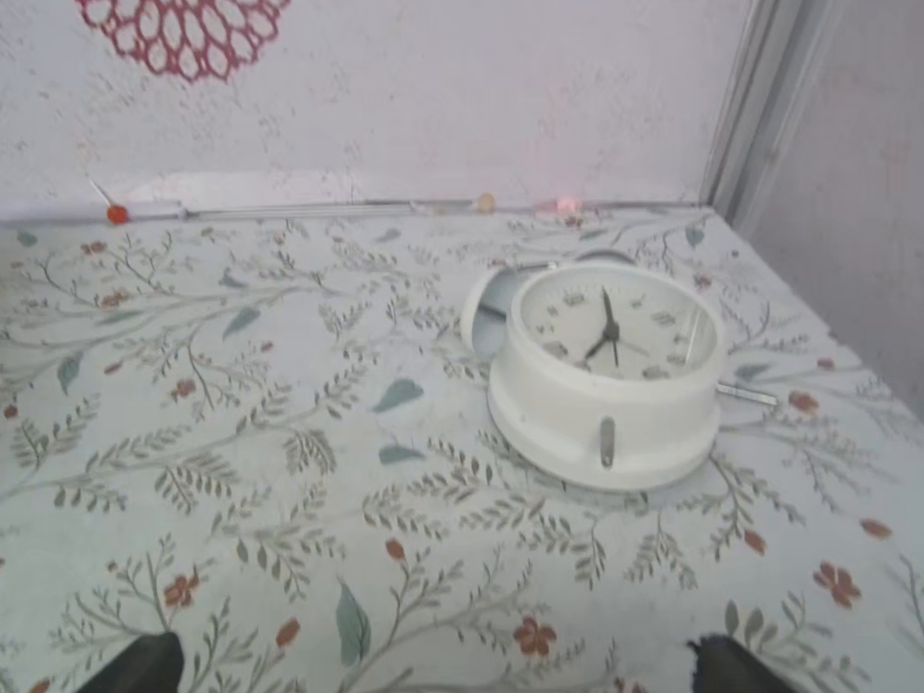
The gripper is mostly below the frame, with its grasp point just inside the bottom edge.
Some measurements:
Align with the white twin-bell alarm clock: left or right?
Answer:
Right, no doubt.
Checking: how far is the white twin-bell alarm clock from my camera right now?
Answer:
273mm.
